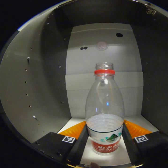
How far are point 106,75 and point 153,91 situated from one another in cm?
22.1

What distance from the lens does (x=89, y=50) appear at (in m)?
0.314

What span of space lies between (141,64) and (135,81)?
0.096 meters

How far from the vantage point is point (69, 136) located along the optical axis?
8.1 cm

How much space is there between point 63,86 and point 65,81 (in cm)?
3.4

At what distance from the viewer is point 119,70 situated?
11.05 inches

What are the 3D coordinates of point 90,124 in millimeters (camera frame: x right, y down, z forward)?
(6, 66, 93)

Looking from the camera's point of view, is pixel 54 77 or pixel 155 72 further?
pixel 54 77

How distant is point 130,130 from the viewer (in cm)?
7.4

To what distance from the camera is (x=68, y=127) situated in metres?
0.259

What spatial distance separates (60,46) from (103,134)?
0.360 meters

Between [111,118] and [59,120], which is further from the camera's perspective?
[59,120]

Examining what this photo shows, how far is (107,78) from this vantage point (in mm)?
98

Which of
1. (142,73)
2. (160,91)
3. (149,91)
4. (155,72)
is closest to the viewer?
(160,91)

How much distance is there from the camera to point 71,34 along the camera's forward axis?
0.342 m

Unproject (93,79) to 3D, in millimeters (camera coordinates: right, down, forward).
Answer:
(37, -21, 305)

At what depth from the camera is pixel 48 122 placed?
190 mm

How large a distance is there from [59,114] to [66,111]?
6.1cm

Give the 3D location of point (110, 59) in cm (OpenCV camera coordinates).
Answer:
(10.7, -12.3, 29.0)

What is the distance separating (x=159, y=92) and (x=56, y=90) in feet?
1.171

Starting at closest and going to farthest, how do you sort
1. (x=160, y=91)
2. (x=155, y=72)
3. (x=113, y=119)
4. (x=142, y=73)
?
1. (x=113, y=119)
2. (x=160, y=91)
3. (x=155, y=72)
4. (x=142, y=73)

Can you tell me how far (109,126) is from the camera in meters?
0.080

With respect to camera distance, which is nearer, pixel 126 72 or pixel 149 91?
pixel 149 91
